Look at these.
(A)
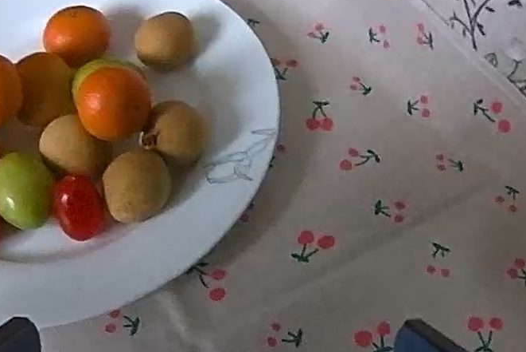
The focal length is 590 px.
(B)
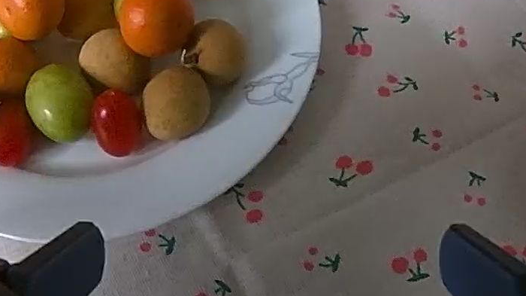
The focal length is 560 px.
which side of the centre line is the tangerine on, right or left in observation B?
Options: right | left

left

